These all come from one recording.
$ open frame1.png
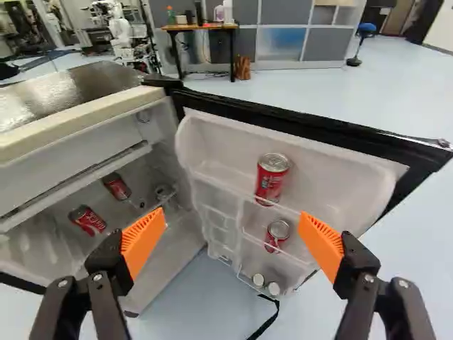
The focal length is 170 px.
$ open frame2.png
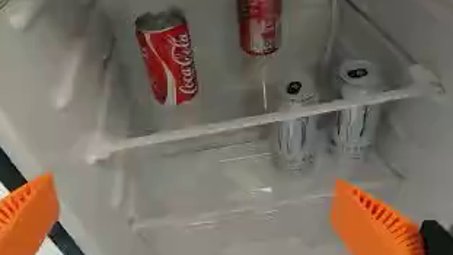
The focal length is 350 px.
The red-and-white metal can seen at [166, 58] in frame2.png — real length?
It comes to about 4.3 inches.

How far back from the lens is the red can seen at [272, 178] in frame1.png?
Approximately 11.9 inches.

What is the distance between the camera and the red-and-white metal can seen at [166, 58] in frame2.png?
Depth: 15.1 inches.

